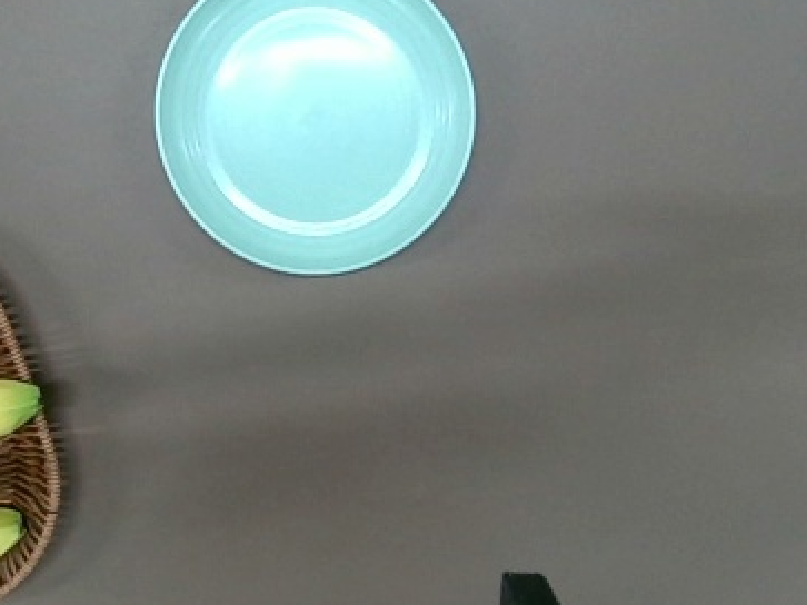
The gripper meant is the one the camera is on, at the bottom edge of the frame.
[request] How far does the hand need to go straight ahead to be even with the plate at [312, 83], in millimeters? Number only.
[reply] 397
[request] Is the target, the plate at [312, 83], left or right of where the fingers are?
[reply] right
